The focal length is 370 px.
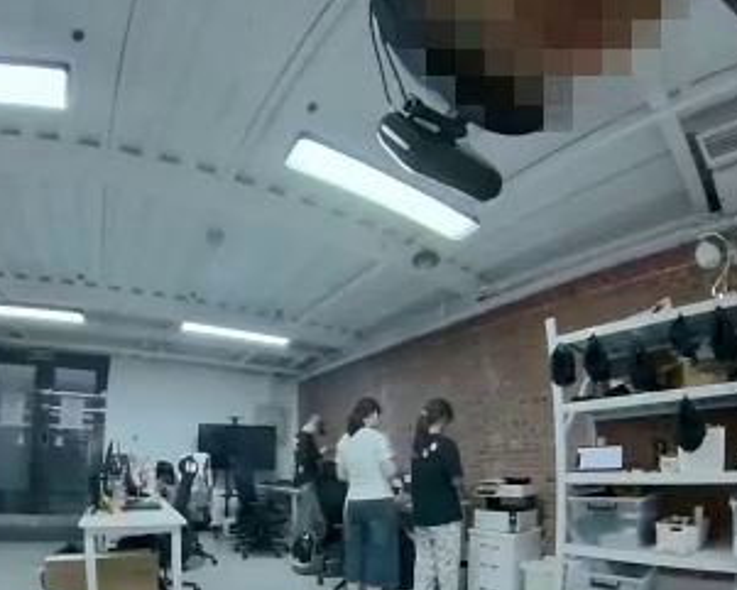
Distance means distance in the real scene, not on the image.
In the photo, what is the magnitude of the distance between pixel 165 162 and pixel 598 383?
296.3cm

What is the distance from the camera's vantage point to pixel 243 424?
17.327 feet

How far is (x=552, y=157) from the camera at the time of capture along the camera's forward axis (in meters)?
2.363

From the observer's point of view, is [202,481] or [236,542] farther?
[236,542]

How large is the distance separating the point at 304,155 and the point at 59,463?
5135mm

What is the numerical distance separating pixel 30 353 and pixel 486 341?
230.69 inches

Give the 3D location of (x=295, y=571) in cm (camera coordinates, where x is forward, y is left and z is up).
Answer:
(287.6, 68.8, -267.3)

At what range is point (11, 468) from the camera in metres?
3.249

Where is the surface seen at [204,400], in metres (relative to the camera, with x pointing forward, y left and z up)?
(5.064, 2.466, -1.478)

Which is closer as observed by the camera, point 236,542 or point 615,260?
point 615,260

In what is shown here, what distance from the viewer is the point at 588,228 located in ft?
9.871

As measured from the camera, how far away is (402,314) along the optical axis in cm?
457.0

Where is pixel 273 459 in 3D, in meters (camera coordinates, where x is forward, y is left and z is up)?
(5.182, 1.474, -2.484)

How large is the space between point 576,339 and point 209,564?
3.981 m

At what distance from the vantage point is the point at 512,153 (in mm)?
2378

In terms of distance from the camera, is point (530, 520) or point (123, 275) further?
point (123, 275)

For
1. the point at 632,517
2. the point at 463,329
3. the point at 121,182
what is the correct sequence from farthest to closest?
the point at 463,329, the point at 121,182, the point at 632,517

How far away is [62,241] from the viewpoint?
271.1 cm

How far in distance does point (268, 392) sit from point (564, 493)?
187.20 inches

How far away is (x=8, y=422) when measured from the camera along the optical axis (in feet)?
11.401

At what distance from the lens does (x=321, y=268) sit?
3.655m

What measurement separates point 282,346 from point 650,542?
4732 mm

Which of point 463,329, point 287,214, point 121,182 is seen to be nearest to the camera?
point 121,182
